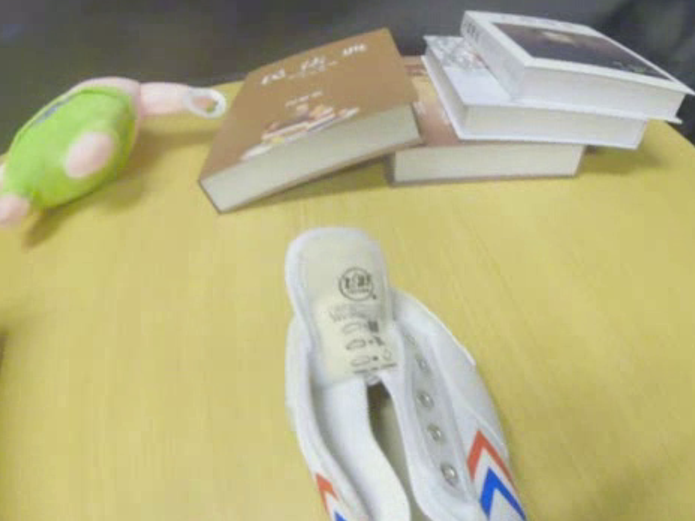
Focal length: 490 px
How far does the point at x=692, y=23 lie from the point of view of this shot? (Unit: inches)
around 26.7 in
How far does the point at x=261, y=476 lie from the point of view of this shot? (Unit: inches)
around 9.2 in
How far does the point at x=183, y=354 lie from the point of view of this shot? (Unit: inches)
around 11.8 in
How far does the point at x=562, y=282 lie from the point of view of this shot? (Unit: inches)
around 12.7 in
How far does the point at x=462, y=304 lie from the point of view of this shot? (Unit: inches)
around 12.3 in
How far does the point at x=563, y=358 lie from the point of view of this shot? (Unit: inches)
around 10.7 in
